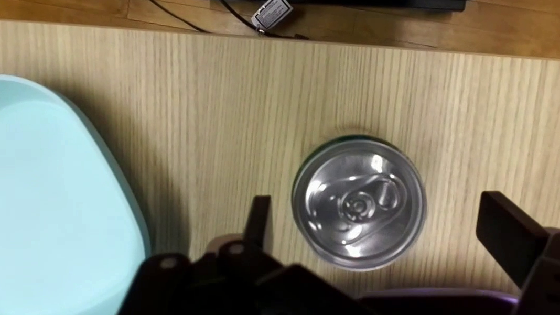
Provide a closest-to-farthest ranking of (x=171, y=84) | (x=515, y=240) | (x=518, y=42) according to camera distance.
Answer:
(x=515, y=240) → (x=171, y=84) → (x=518, y=42)

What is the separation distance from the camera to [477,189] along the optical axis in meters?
0.244

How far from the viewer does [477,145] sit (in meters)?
0.241

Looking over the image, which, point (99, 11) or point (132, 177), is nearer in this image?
point (132, 177)

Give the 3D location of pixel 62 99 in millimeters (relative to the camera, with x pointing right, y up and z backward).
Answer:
(-134, 36, -249)

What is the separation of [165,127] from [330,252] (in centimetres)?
14.0

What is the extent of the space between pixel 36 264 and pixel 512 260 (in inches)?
12.32

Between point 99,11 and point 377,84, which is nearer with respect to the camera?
point 377,84

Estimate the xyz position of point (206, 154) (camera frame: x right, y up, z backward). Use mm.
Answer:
(-50, 2, -268)

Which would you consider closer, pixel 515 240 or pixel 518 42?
pixel 515 240

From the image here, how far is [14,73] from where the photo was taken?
0.919 ft

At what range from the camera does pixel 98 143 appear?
0.826ft

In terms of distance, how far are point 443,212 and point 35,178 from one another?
0.287 metres

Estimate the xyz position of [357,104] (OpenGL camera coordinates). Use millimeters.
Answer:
(51, 34, -249)

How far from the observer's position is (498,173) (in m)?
0.241

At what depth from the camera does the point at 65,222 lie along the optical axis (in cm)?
28.8

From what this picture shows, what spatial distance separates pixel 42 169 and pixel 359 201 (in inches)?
8.91

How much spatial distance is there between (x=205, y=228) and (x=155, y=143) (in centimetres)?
6.9

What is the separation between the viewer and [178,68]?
263 mm

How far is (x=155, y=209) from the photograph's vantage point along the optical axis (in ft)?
0.913

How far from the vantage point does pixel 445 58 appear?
23.7 centimetres

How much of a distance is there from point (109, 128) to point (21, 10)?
958 millimetres

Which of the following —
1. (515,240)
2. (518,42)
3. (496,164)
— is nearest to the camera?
(515,240)
